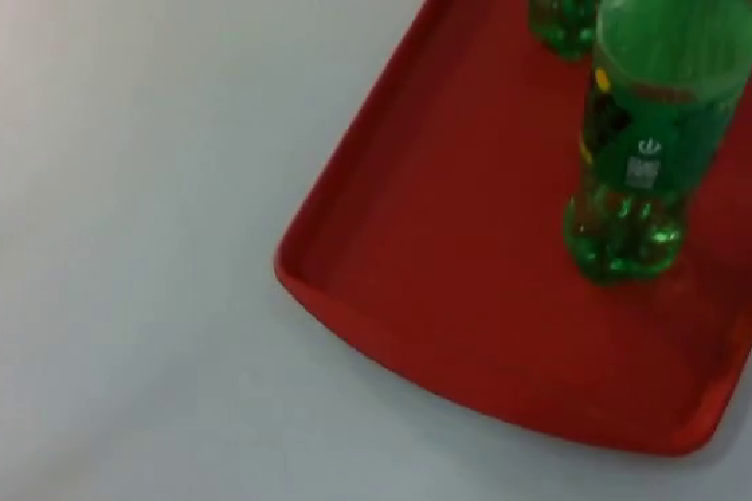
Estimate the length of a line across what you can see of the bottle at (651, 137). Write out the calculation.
True size ≈ 5.6 cm
Edge pixels: (585, 126), (717, 148)
Apparent size = √((717 - 585)² + (148 - 126)²) = 134 px
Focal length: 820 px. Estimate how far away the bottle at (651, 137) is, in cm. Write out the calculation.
Depth = focal length · true size / apparent size = 820 · 5.6 / 134 = 34.3 cm
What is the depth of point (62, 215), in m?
0.560
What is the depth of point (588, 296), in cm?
46.7
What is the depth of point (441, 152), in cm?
52.5
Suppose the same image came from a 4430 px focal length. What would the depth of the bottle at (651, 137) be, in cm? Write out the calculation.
Depth = focal length · true size / apparent size = 4430 · 5.6 / 134 = 185.1 cm
